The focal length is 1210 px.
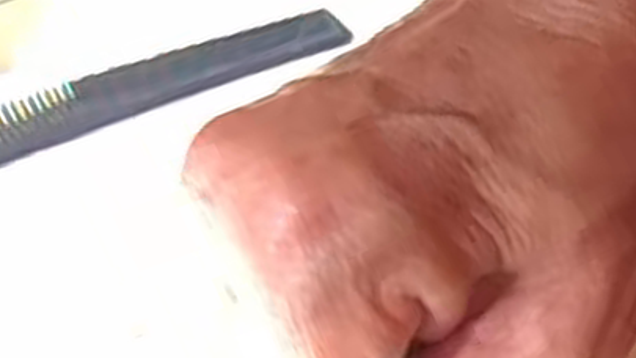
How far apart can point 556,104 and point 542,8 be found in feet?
0.070

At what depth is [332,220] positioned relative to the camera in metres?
0.169

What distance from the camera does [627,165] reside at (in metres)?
0.184

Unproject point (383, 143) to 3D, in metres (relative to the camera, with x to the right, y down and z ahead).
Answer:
(0.010, -0.005, 0.175)

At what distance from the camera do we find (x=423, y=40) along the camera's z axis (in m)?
0.195

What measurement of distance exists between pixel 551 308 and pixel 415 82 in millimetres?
41

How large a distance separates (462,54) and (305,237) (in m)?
0.042

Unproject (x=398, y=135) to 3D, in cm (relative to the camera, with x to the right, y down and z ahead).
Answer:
(1.2, -0.6, 17.7)

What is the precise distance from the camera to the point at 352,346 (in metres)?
0.173

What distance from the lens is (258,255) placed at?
6.84 inches

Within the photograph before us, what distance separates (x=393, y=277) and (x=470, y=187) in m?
0.018

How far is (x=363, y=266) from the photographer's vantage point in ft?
0.555

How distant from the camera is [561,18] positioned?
0.195 m

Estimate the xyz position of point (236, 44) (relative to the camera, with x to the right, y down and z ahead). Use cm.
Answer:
(-2.5, -4.1, 37.9)

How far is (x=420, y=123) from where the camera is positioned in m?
0.178

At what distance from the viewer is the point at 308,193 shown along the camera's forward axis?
171 mm

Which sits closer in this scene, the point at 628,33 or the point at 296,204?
the point at 296,204
